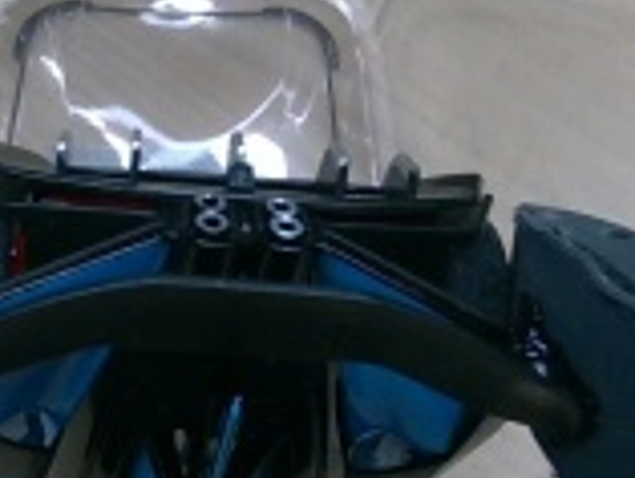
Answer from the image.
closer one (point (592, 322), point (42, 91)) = point (592, 322)
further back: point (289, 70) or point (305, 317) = point (289, 70)
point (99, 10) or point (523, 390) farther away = point (99, 10)
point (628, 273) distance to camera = 8.5 cm
